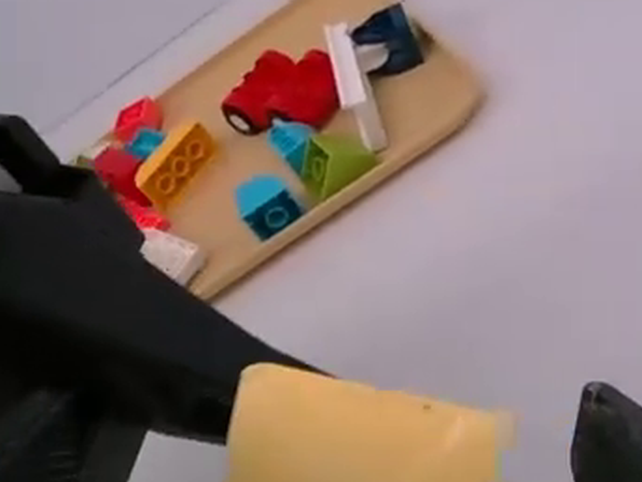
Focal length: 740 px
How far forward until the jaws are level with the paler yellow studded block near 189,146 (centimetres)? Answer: 40.1
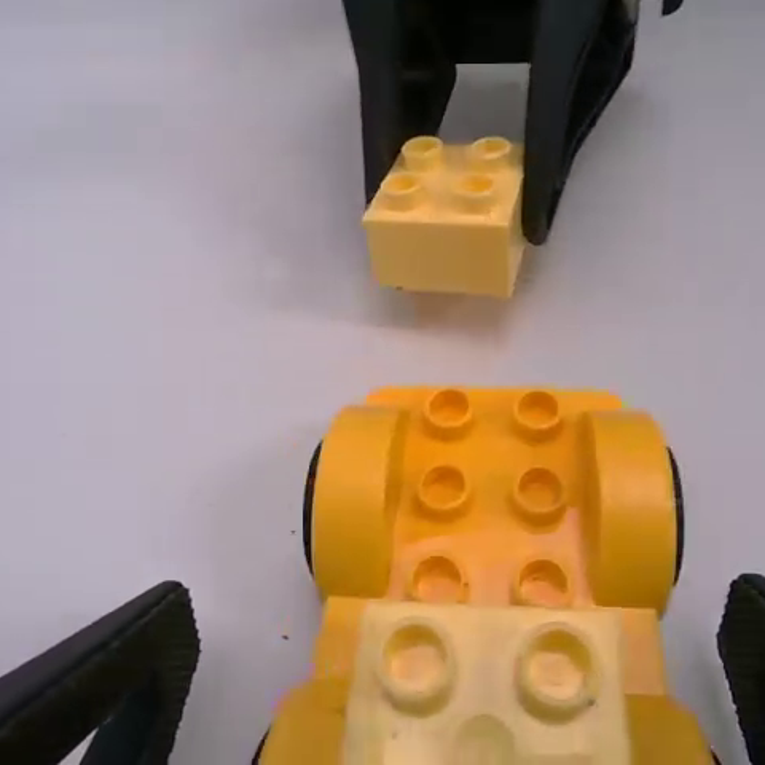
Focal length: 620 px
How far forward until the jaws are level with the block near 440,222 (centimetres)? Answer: 6.5
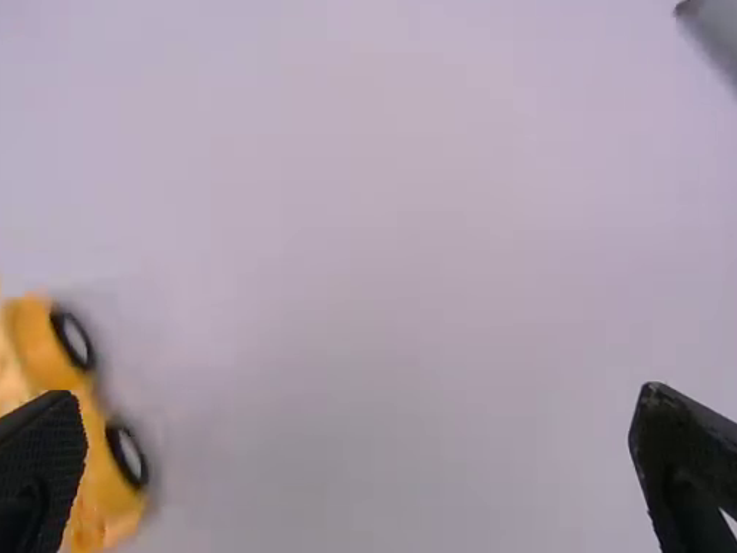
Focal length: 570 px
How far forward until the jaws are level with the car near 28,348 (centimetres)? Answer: 7.9
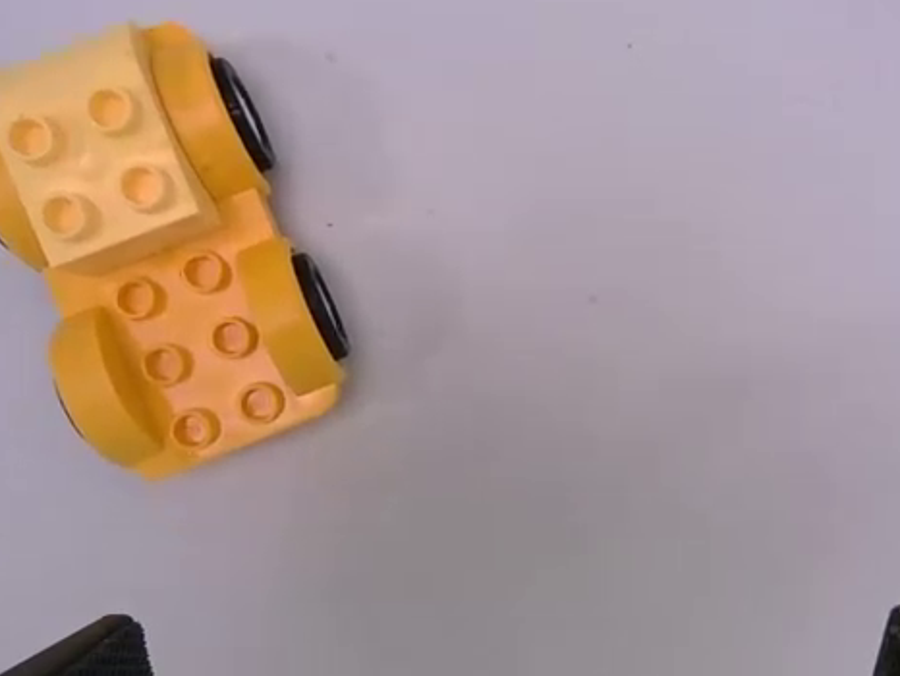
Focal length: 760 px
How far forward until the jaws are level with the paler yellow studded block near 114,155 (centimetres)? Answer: 8.0
